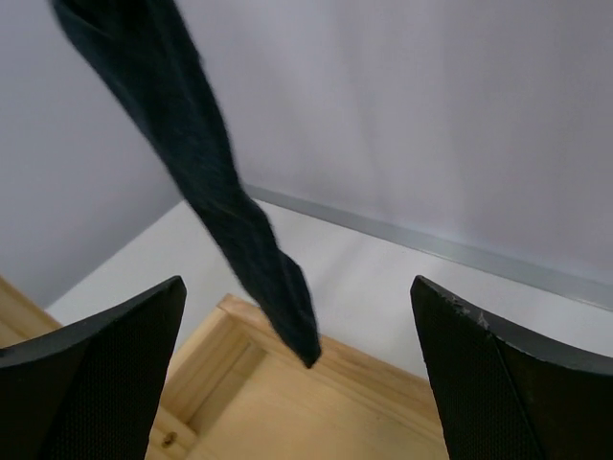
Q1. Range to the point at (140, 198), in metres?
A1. 0.614

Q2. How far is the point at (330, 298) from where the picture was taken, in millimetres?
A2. 351

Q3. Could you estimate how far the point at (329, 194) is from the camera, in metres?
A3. 0.452

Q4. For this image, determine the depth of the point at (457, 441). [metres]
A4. 0.109

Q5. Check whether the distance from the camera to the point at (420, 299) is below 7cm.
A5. no

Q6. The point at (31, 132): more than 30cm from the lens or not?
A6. yes

